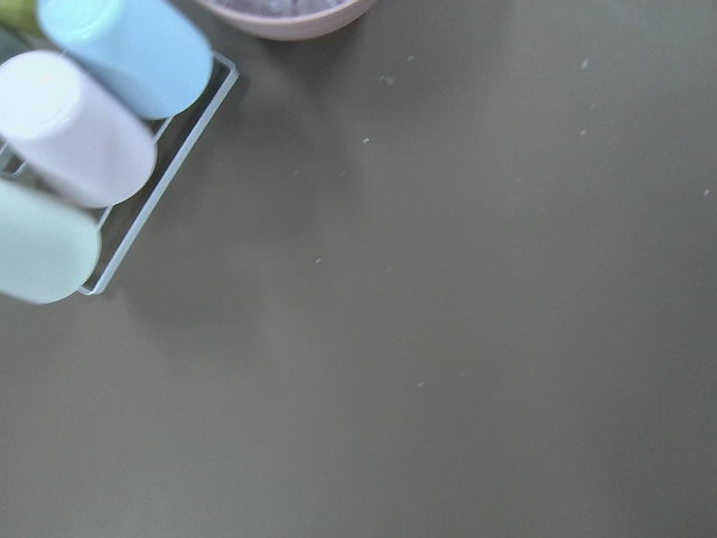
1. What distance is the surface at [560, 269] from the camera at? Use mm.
Approximately 432 mm
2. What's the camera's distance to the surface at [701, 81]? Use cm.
Approximately 43.2 cm
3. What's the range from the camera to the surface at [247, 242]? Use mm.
Approximately 439 mm
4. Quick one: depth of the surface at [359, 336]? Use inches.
Approximately 17.1 in
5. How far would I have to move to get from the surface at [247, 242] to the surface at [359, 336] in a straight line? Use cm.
Approximately 12.3 cm
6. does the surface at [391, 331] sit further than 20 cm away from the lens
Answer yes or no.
Yes
